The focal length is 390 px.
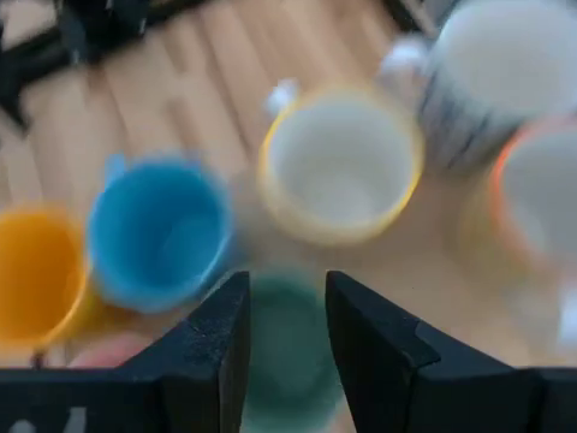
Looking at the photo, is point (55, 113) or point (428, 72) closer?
point (428, 72)

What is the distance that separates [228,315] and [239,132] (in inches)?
18.45

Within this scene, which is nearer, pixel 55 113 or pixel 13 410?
pixel 13 410

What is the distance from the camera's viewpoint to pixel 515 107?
21.7 centimetres

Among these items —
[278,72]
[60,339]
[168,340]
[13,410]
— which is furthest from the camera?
[278,72]

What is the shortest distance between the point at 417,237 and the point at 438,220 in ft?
0.07

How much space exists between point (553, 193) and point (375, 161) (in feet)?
0.30

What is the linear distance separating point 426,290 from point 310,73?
358 mm

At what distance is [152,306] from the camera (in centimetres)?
21.7

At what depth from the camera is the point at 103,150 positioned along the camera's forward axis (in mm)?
535

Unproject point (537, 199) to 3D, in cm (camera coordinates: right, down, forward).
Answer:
(12.8, -0.9, 21.1)

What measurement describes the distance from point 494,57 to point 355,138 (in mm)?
89

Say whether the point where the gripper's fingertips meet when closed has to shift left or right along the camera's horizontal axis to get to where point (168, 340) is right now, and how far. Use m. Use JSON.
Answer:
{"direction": "left", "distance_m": 0.022}

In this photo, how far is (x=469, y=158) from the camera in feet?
0.85

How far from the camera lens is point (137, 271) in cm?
25.9

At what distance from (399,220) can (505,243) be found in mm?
113

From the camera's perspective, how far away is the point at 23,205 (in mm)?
520

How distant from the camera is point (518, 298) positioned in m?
0.25

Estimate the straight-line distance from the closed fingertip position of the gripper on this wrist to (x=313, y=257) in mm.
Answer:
206

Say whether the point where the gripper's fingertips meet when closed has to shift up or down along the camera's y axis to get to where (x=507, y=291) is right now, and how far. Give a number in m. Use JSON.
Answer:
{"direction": "down", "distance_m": 0.027}

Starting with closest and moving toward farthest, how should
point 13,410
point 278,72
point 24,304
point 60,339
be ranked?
point 13,410
point 60,339
point 24,304
point 278,72

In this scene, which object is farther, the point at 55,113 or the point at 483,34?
the point at 55,113

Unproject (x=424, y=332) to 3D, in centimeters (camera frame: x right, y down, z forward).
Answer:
(2.4, 2.1, 7.2)

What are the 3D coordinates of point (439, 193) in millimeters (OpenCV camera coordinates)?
(118, -18, 318)

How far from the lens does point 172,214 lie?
295mm

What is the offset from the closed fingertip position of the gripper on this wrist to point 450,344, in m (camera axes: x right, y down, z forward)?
(0.025, 0.003, -0.041)

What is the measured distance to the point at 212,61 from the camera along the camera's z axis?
0.57 meters
